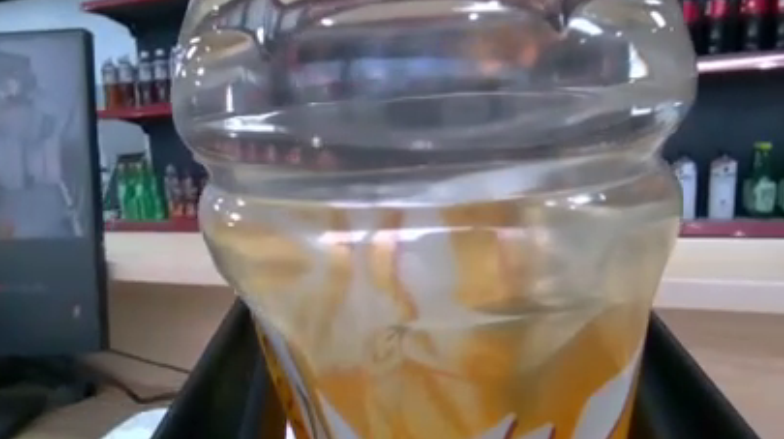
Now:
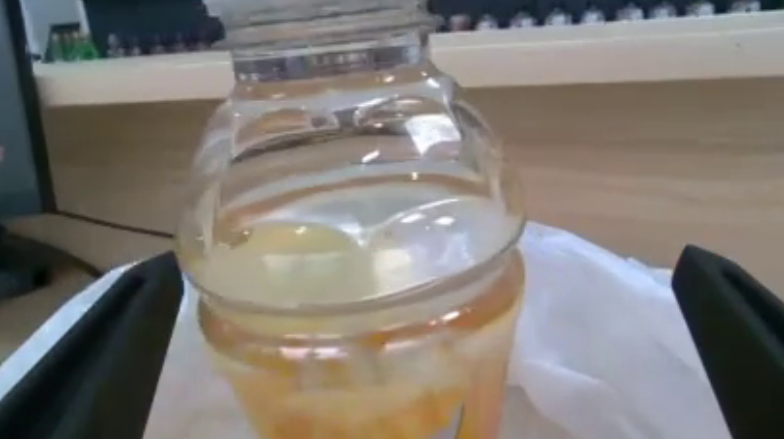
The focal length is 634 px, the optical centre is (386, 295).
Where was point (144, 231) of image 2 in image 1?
[167, 366]
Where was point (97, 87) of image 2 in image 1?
[145, 270]
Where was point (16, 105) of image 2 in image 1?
[92, 280]
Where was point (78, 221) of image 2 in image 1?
[123, 357]
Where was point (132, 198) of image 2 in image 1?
[164, 336]
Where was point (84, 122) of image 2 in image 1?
[135, 282]
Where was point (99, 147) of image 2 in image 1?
[144, 300]
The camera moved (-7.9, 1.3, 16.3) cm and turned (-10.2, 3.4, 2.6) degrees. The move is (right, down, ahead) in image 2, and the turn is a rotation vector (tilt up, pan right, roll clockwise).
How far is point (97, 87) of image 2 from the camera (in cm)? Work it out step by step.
In image 1: (145, 270)
Lens distortion: small
With the camera's turn undone = (145, 270) rotated by (10.2, -3.4, -2.6) degrees = (91, 165)
Parallax in y = 165 − 87 = 78 px
Pixels from centre = 165 − 295 = -130 px
Depth = (focal length × move down − pixels from centre × move ahead) ÷ parallax = (634 × 1.3 − (-130) × 16.3) ÷ 78 = (824.2 − (-2119)) ÷ 78 = 2943.2 ÷ 78 = 37.7 cm
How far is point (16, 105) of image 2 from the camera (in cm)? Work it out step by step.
In image 1: (92, 280)
Lens distortion: small
With the camera's turn undone = (92, 280) rotated by (10.2, -3.4, -2.6) degrees = (36, 178)
Parallax in y = 178 − 105 = 73 px
Pixels from centre = 178 − 295 = -117 px
Depth = (focal length × move down − pixels from centre × move ahead) ÷ parallax = (634 × 1.3 − (-117) × 16.3) ÷ 73 = (824.2 − (-1907.1)) ÷ 73 = 2731.3 ÷ 73 = 37.4 cm
